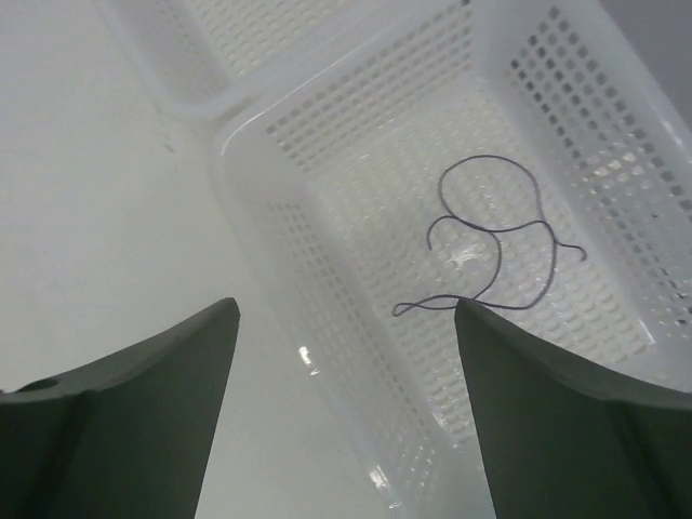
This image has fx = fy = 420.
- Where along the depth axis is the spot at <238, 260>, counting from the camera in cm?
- 41.1 cm or so.
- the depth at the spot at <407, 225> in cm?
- The camera is 37.3 cm from the spot at <407, 225>.
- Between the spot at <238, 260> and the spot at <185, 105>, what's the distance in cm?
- Just about 15.6 cm.
